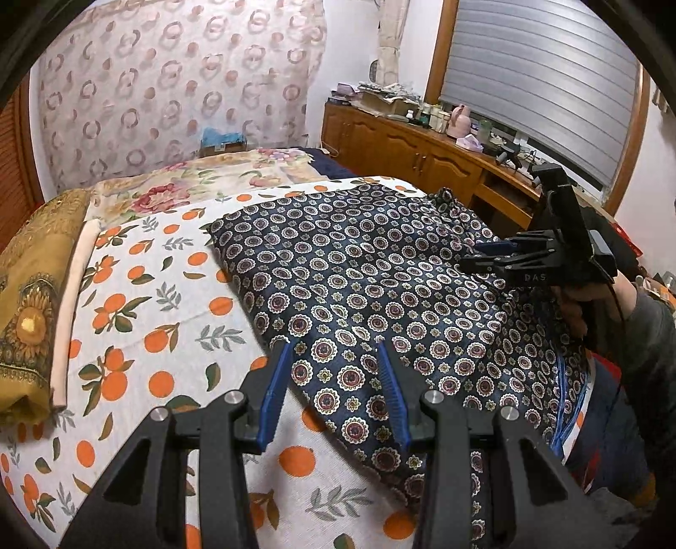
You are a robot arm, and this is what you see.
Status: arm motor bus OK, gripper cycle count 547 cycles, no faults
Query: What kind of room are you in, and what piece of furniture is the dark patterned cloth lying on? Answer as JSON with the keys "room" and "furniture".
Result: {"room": "bedroom", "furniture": "bed"}
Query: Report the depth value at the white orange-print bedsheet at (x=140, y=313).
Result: 0.17 m.
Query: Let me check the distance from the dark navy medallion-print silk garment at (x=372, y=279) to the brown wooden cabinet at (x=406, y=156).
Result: 1.46 m.
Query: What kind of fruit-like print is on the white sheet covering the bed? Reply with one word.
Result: Oranges
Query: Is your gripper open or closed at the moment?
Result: My gripper is open.
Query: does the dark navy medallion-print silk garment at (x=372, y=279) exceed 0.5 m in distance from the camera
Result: No.
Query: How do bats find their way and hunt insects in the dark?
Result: Many bats use echolocation, making high-pitched calls and listening for the echoes.
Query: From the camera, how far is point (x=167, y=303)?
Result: 0.19 m.
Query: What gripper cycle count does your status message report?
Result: 547 cycles
